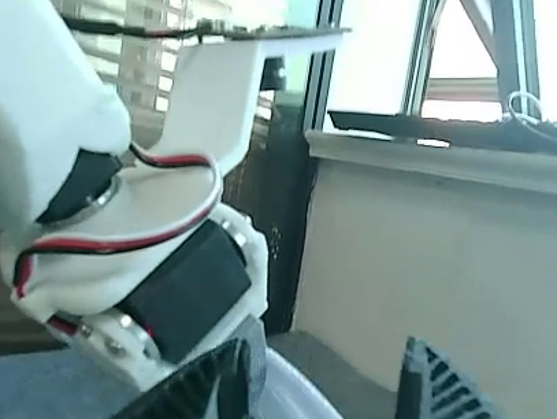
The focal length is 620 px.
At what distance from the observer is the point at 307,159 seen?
2.534 ft

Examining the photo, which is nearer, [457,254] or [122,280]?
[122,280]

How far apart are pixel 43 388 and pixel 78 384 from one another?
0.111 feet

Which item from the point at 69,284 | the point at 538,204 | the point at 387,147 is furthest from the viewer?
the point at 387,147

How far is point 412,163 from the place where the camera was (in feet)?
2.02

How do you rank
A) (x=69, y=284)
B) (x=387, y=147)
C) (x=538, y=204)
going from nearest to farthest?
(x=69, y=284) < (x=538, y=204) < (x=387, y=147)

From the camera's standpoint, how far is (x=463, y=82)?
769 millimetres

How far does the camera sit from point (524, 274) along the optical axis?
21.29 inches

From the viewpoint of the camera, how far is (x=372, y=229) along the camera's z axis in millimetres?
703

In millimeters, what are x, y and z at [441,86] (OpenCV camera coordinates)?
(202, -151, 766)

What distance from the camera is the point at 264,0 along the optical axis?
0.71 meters

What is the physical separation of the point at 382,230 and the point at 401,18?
0.26 metres

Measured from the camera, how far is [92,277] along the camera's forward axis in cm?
20.0

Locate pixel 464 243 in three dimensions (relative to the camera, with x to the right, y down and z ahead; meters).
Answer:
(0.181, 0.033, 0.595)

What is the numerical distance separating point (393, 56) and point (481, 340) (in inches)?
14.27

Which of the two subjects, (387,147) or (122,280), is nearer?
(122,280)

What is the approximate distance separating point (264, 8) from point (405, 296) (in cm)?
36.1

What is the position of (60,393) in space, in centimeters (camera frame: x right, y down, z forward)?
(-19.8, 16.8, 56.4)

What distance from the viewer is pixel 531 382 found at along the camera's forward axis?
532mm

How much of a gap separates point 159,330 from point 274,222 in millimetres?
569

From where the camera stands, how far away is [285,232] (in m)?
0.79

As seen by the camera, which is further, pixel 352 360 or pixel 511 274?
pixel 352 360

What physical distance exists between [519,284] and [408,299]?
0.449 ft
